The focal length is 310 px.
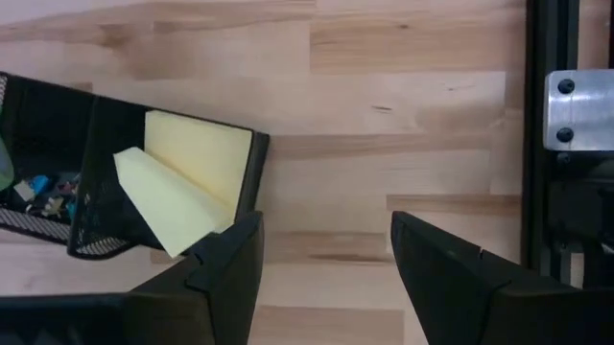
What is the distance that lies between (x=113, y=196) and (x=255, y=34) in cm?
15.5

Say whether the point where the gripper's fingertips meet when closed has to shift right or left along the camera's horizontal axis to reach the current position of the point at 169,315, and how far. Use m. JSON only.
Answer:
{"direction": "left", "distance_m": 0.029}

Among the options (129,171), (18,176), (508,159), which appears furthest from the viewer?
(18,176)

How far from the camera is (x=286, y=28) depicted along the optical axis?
9.07 inches

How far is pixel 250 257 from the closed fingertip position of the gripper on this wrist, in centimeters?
3.6

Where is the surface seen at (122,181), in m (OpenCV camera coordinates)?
(-0.115, 0.007, 0.194)

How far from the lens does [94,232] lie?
8.22 inches

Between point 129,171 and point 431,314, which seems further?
point 129,171

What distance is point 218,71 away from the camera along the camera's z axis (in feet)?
0.774

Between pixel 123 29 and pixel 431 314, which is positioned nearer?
pixel 431 314

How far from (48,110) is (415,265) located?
286 millimetres

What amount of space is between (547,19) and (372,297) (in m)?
0.222

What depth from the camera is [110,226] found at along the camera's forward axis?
8.65 inches

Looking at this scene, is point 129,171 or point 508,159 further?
point 508,159

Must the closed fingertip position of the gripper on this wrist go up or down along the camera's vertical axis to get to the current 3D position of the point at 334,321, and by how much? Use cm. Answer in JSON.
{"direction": "down", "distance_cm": 9.6}

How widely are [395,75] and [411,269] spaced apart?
17.0 cm

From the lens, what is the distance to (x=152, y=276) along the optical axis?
24.7cm

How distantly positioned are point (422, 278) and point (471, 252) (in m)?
0.017

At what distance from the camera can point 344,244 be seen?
234 millimetres

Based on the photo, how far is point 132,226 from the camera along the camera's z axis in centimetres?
23.4

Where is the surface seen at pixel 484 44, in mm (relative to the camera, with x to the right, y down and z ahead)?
(126, -90, 219)

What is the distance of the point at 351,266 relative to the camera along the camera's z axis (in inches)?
9.20

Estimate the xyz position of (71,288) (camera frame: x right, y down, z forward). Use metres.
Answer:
(-0.192, 0.097, 0.254)

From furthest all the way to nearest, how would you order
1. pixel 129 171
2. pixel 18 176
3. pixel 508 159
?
pixel 18 176 > pixel 508 159 > pixel 129 171

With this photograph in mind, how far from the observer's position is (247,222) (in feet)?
0.309

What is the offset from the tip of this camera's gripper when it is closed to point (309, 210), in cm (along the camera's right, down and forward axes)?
(-0.8, 1.1, 12.6)

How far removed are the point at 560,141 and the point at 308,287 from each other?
0.643ft
